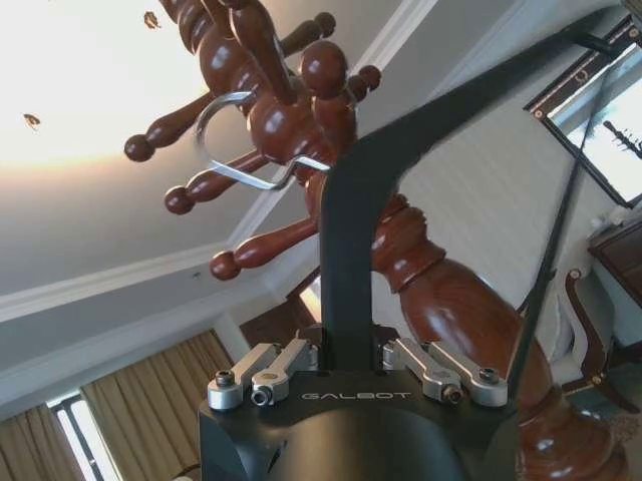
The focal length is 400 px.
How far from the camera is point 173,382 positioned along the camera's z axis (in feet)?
13.322

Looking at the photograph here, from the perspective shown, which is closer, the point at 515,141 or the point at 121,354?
the point at 515,141

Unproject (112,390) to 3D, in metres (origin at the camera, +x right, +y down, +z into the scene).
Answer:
(-2.022, 1.391, 3.774)

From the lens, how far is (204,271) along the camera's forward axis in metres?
3.528

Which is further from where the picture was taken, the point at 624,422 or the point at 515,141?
the point at 515,141

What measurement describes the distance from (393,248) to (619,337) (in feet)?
10.782

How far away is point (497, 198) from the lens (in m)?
3.125

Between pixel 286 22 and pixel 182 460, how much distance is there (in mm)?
3722

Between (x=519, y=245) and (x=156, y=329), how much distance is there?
331.5cm

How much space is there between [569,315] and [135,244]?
283.8cm

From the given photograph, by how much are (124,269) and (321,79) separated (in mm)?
3100

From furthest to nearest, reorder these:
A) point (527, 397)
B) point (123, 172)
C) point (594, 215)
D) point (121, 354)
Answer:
1. point (121, 354)
2. point (594, 215)
3. point (123, 172)
4. point (527, 397)

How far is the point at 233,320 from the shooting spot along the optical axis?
4363 millimetres

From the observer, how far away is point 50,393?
340.3 cm

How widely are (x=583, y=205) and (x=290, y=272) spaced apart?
116.65 inches

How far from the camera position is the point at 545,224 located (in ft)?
9.552

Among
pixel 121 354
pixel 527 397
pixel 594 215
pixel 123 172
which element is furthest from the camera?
pixel 121 354

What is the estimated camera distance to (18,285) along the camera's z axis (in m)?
2.352

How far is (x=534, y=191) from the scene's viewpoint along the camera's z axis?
295.4 centimetres

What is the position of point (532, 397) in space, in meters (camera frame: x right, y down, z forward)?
(0.154, 0.112, 0.289)

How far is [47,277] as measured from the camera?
2467 mm

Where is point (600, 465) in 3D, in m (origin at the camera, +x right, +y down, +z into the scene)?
(0.195, 0.155, 0.277)

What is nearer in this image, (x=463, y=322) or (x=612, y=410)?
(x=463, y=322)
